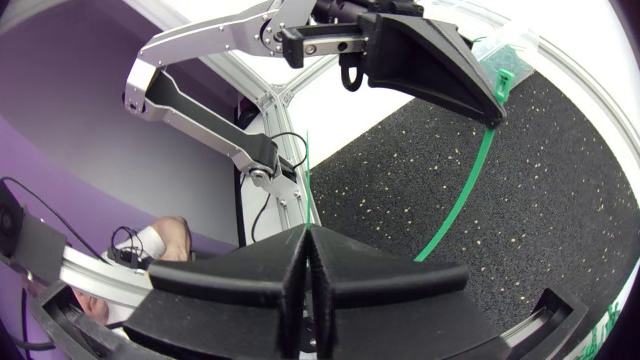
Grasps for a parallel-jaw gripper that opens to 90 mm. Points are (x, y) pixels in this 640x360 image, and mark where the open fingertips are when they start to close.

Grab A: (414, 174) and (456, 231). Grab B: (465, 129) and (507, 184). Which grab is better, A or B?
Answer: B

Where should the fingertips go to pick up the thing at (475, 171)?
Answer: [[444, 141], [499, 202]]

